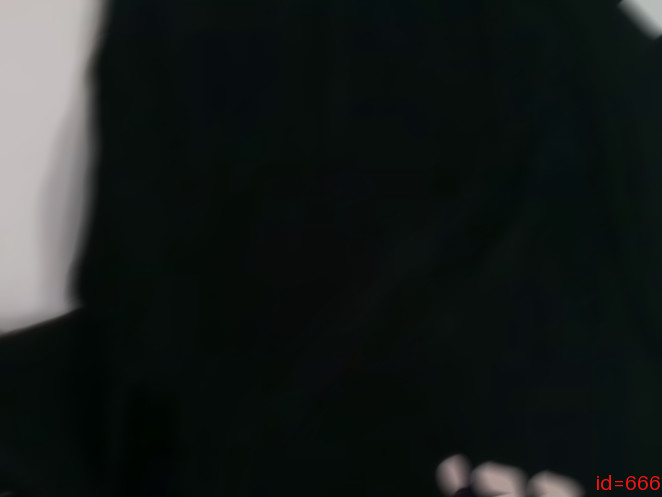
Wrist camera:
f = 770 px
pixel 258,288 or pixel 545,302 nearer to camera Pixel 258,288.
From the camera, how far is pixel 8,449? ~7.8 in.
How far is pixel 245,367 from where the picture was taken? ~10.2 in.
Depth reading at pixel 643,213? ~21.0 in.
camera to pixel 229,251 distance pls ~10.8 in.
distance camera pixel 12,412 ~8.0 in.
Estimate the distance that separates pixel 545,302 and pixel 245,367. ~8.3 in.
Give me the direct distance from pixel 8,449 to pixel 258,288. ~4.0 in.
